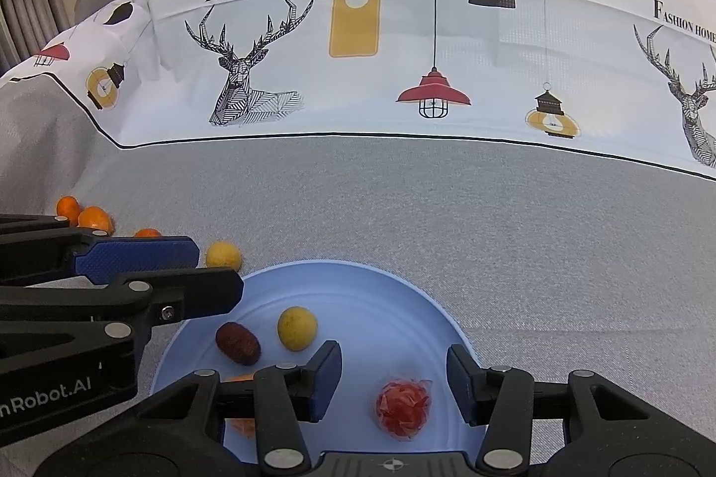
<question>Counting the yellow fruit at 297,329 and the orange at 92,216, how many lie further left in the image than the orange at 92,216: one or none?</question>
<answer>none</answer>
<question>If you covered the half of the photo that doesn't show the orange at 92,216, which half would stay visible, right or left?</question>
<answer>left</answer>
